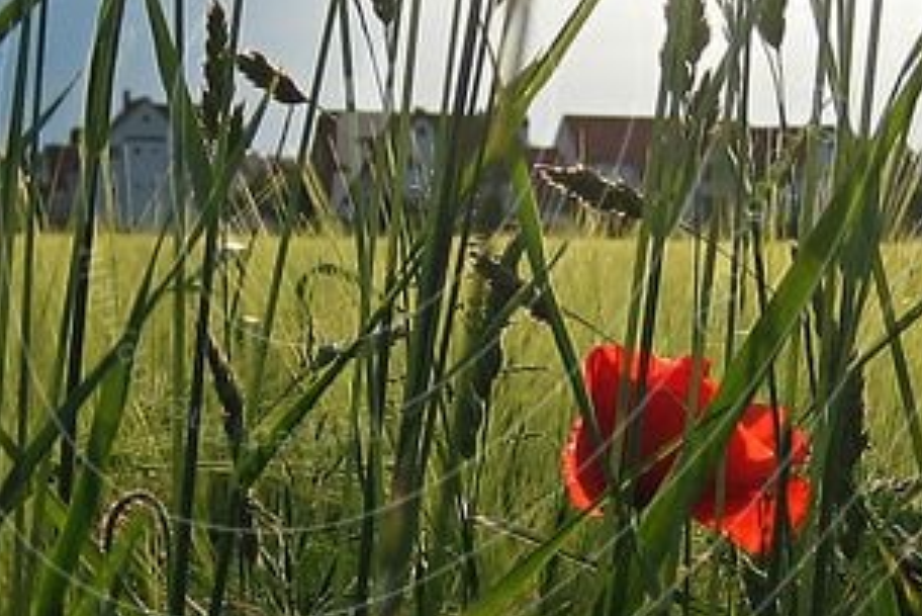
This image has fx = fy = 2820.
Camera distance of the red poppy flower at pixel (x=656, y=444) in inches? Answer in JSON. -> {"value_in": 33.9}
